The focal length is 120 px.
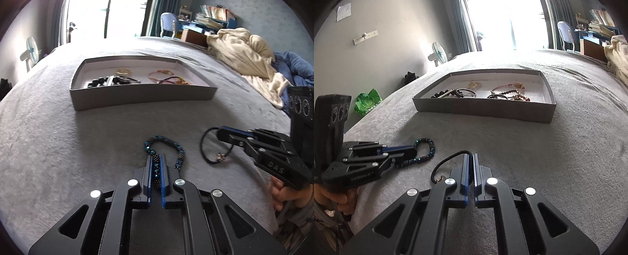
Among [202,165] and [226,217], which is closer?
[226,217]

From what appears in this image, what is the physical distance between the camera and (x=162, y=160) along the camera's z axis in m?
0.109

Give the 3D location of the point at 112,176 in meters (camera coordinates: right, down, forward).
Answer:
(-0.042, 0.044, 0.102)

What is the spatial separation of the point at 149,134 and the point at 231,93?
13.72 inches

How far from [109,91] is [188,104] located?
143 mm

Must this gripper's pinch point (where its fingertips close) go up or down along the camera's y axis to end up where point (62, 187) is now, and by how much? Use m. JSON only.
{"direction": "down", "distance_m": 0.019}

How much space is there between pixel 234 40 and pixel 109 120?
3.985ft

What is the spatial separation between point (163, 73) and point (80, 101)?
0.797 feet

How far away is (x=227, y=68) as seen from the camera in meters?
0.768

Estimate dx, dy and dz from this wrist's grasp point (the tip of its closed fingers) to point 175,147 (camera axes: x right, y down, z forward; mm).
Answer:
(23, -13, 11)

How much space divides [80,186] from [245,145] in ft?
0.603

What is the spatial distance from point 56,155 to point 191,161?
0.509 ft

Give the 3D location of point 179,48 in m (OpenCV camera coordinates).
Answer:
(0.171, -0.616, 0.762)

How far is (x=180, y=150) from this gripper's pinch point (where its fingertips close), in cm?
3.0

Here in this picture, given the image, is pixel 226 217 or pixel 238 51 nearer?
pixel 226 217

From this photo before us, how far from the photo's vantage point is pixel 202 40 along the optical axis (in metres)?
0.997

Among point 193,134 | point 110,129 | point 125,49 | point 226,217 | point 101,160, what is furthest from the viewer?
point 125,49

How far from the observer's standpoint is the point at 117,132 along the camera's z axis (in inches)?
5.58

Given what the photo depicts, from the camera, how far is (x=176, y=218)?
0.082 meters

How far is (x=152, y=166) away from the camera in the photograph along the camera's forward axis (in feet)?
0.342

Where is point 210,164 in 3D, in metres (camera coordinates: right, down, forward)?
(0.064, 0.042, 0.131)

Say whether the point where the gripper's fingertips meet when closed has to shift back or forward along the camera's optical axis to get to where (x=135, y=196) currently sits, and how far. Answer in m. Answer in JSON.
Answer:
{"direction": "back", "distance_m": 0.061}

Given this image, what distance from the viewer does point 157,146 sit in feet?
0.457

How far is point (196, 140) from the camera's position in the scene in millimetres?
158

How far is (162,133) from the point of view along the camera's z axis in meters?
0.156

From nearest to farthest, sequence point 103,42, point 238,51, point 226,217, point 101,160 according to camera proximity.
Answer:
1. point 226,217
2. point 101,160
3. point 103,42
4. point 238,51

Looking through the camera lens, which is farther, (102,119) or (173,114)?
(173,114)
